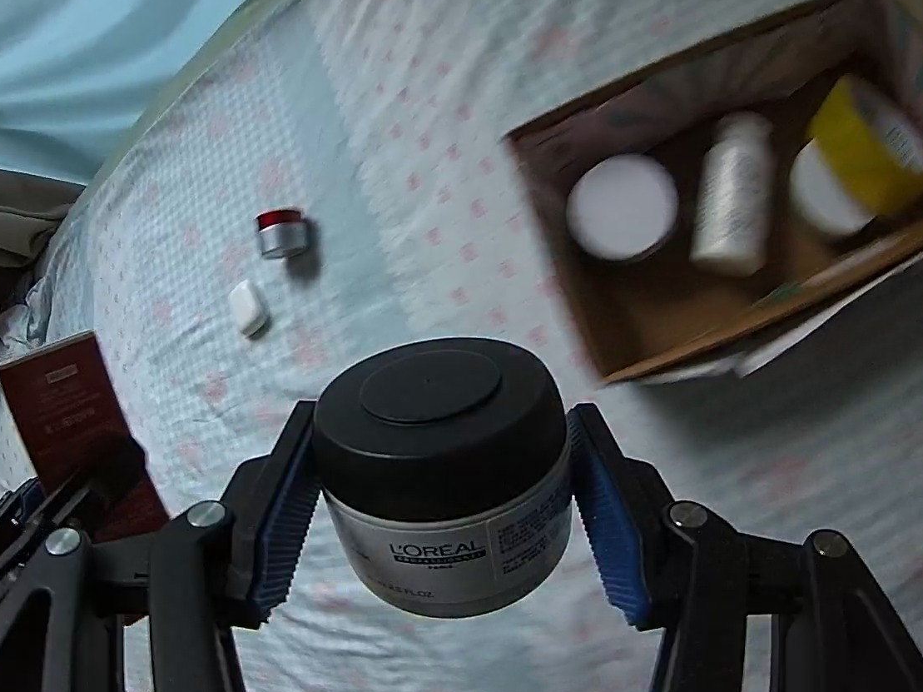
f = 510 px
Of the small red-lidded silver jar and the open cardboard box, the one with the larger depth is the small red-lidded silver jar.
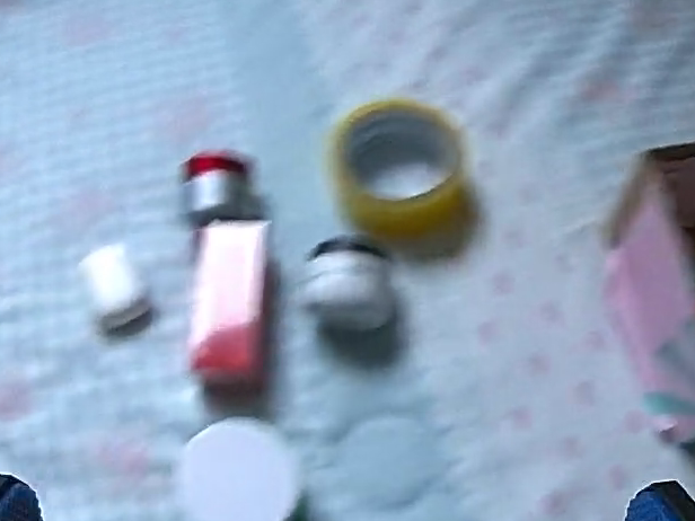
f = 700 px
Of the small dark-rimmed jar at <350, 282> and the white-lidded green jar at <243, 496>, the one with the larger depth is the small dark-rimmed jar.
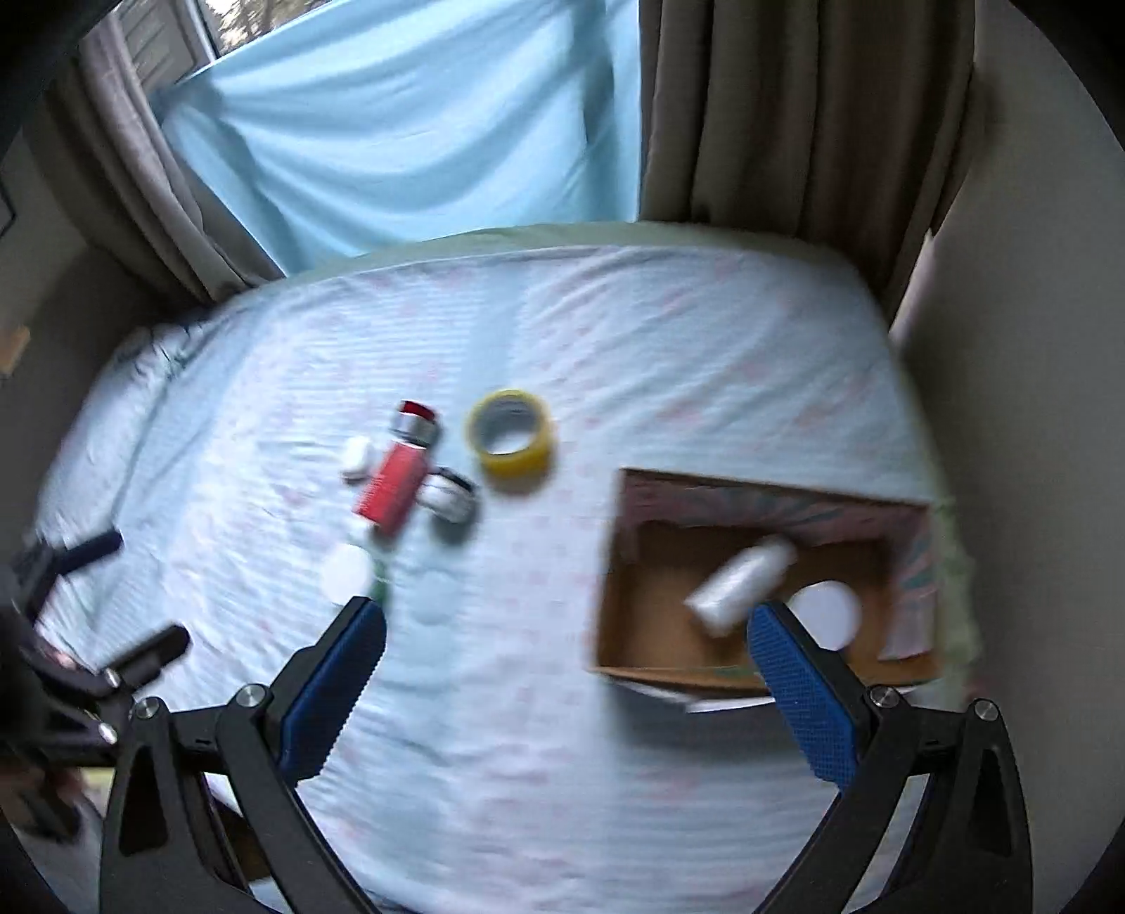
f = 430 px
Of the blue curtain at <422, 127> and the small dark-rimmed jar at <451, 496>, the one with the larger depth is the blue curtain.
